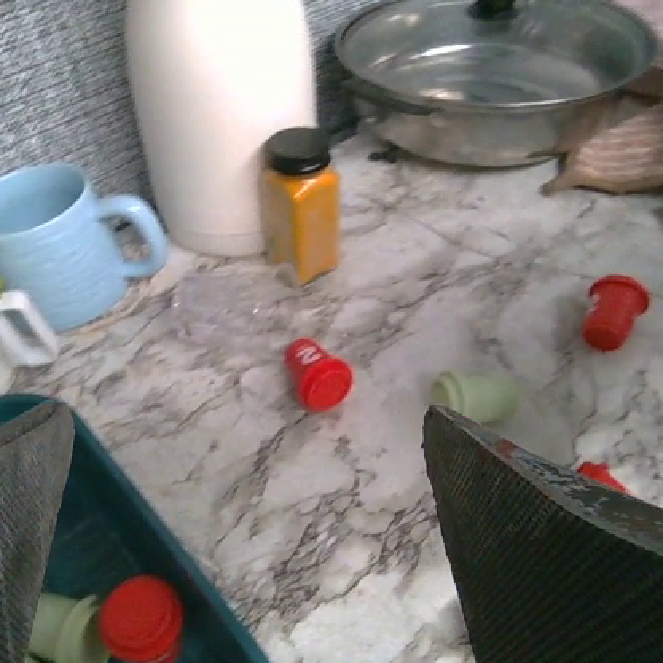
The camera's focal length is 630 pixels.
In this shot, the vertical image direction of the blue mug at (69,263) with respect to the dark teal storage basket at (112,537) is up.
Horizontal centring requires the blue mug at (69,263) to move toward the right.
Relative to the dark teal storage basket at (112,537), the gripper is on the right.
